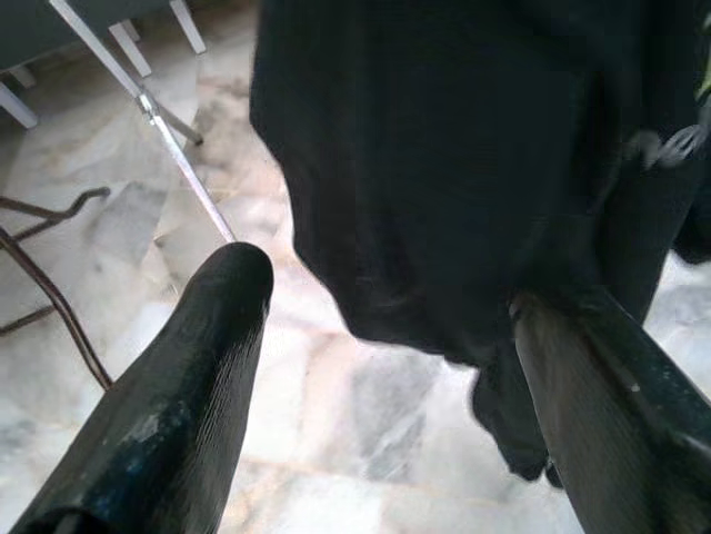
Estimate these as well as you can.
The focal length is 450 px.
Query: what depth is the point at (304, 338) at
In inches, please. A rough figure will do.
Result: approximately 33 in
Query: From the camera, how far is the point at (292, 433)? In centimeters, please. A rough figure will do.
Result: approximately 76 cm
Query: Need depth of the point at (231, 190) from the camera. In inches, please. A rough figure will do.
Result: approximately 42 in
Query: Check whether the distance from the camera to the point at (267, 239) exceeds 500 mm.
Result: yep
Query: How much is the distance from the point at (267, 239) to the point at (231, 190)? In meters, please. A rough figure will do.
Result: approximately 0.19 m
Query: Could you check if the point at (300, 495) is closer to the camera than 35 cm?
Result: nope
